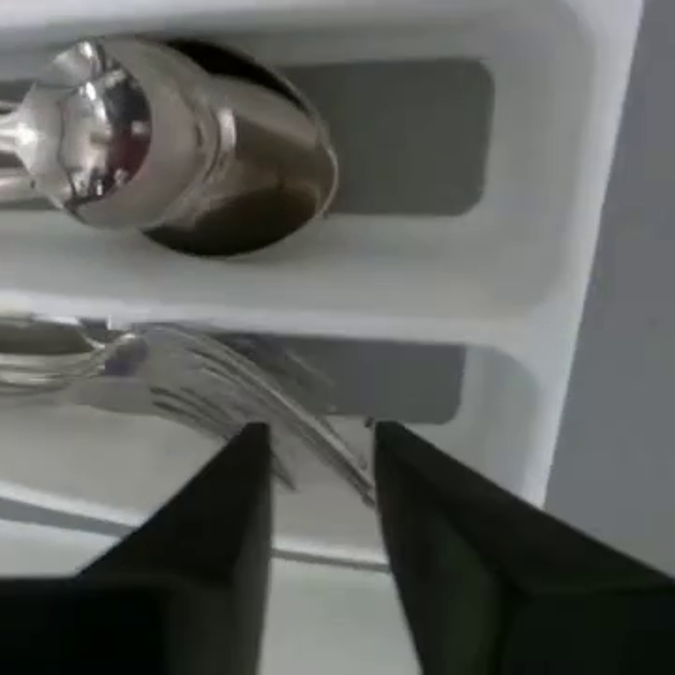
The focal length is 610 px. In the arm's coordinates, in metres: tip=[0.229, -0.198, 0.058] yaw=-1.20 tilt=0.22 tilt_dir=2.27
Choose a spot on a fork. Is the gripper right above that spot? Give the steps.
Fork: at (220, 383)
Where the gripper would land: (340, 331)
Offset right in the image ~ -0.028 m
Offset up in the image ~ -0.013 m
Image right, in the arm's axes = (cos(yaw), sin(yaw)) = (cos(-1.20), sin(-1.20)) = (0.362, -0.932)
Image up, in the arm's axes = (-sin(yaw), cos(yaw)) = (0.932, 0.362)
Move = offset right * image right + offset up * image up = -0.028 * (0.362, -0.932) + (-0.013) * (0.932, 0.362) = (-0.022, 0.021) m
New position = tip + move = (0.229, -0.198) + (-0.022, 0.021) = (0.207, -0.177) m
Distance to move = sqrt((-0.022)**2 + 0.021**2) = 0.030 m
Lined up (within 0.02 m)? 0.030 >= 0.02, so no
